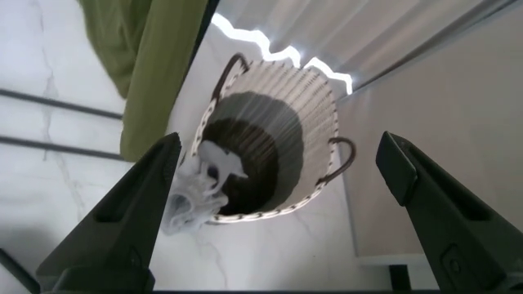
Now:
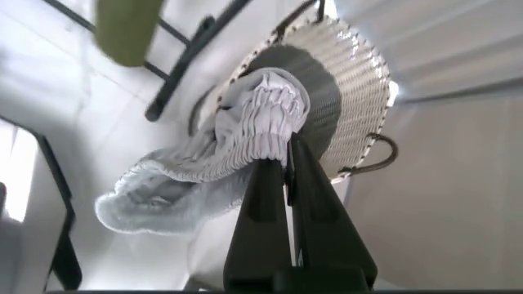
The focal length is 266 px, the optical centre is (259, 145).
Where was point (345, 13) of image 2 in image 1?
[274, 38]
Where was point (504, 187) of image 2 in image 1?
[469, 129]
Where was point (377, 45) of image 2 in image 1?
[312, 53]
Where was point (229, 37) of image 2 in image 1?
[183, 101]
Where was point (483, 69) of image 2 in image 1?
[409, 35]
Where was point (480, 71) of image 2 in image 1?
[407, 37]
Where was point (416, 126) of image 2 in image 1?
[377, 104]
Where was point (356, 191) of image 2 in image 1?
[353, 182]
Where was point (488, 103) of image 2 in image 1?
[425, 62]
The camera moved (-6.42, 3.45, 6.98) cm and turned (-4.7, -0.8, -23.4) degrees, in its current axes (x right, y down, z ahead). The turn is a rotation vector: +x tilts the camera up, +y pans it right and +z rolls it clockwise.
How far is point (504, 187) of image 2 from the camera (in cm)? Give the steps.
Same point in image 1: (469, 129)
Lens distortion: too large to triangulate
Estimated depth ≈ 83.9 cm
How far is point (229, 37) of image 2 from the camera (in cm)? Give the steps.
Same point in image 1: (183, 101)
Lens distortion: small
Corrected for the turn = (183, 101) rotated by (4.7, 0.8, 23.4) degrees = (214, 52)
Shift in x = 214 − 229 = -15 px
Pixels from centre = 214 − 259 = -45 px
Depth = (focal length × move right − pixels from centre × move ahead) / shift = (266 × (-6.42) − (-45) × 6.98) / (-15) = (-1707.72 − (-314.1)) / (-15) = -1393.62 / (-15) = 92.9 cm
